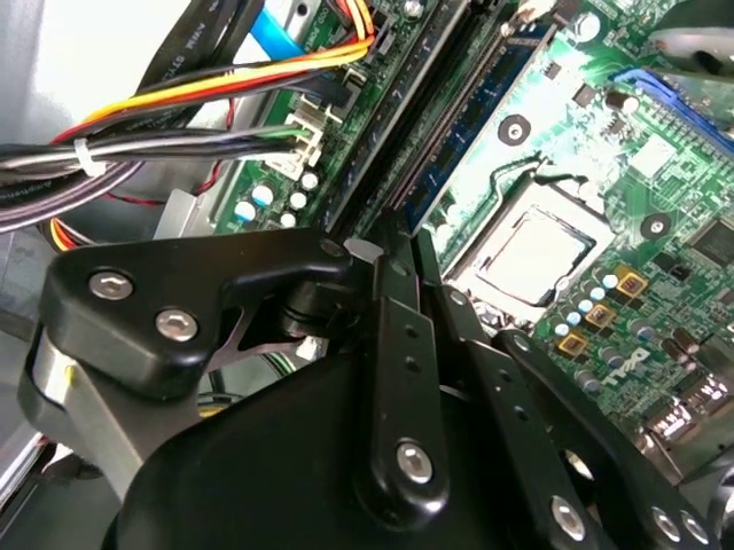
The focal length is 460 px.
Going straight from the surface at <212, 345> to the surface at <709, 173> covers 19 cm.
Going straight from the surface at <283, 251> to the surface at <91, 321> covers 4 cm.
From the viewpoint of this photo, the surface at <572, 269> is 19 cm away.
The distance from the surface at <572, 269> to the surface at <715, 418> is 12 cm.
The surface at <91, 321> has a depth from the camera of 7 cm.
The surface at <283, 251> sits 10 cm from the camera.
